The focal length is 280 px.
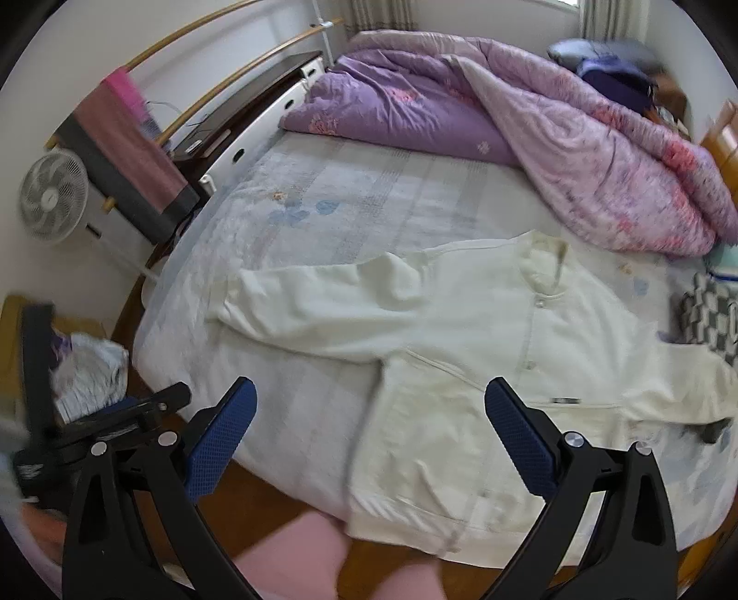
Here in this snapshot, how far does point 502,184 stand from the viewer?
2.111 ft

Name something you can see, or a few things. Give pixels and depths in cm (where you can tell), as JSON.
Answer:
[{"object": "standing fan", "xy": [53, 199]}, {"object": "cream button-front jacket", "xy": [484, 333], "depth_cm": 48.9}, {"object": "towel rack", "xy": [240, 79]}, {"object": "checkered cloth", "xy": [710, 319]}]

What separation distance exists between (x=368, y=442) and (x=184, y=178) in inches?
60.26

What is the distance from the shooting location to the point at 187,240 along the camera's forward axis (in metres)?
0.70

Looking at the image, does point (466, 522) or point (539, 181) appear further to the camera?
point (539, 181)

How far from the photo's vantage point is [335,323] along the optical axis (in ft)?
1.78

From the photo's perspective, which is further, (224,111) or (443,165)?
(224,111)

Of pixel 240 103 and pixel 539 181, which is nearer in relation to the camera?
pixel 539 181

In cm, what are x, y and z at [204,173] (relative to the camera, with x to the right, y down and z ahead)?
(-92.2, -70.6, 125.1)

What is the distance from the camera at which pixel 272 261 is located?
0.63 meters

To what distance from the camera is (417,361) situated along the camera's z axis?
488mm

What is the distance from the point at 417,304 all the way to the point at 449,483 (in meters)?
0.33

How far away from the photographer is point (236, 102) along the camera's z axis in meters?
1.36

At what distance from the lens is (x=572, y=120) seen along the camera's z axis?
1.745ft

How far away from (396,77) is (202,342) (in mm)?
1021

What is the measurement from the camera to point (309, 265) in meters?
0.61

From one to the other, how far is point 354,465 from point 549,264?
549 mm

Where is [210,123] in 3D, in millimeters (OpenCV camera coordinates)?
(-983, -1083, 1276)
